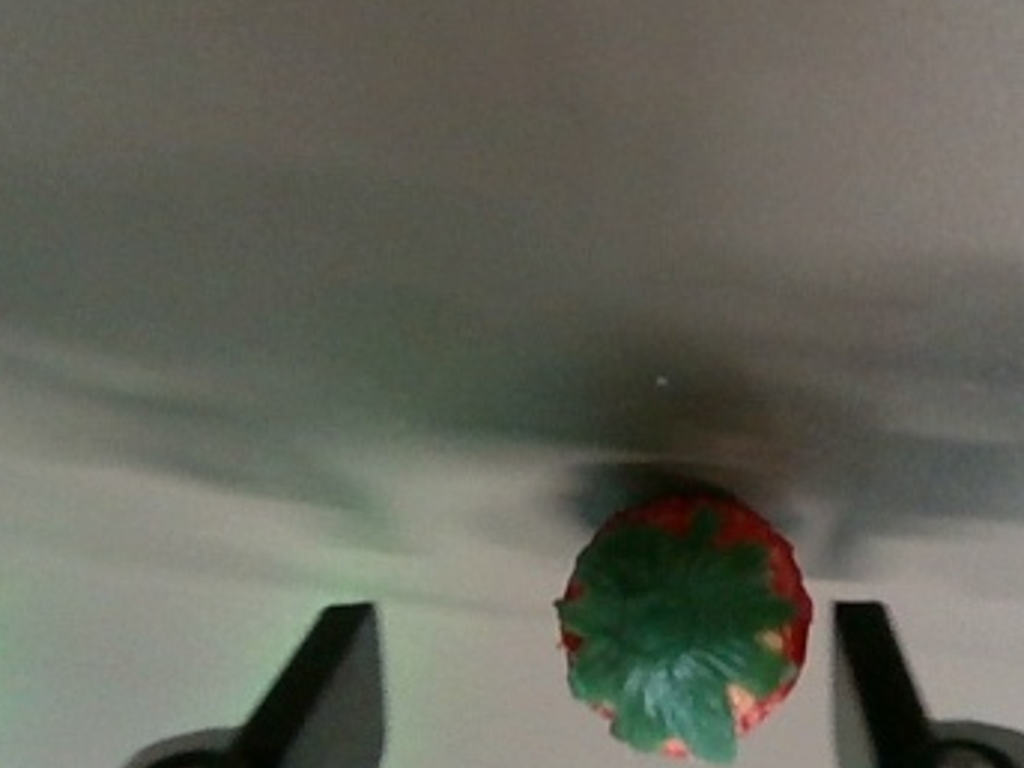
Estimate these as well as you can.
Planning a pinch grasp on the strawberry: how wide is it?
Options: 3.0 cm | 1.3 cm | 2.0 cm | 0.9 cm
3.0 cm
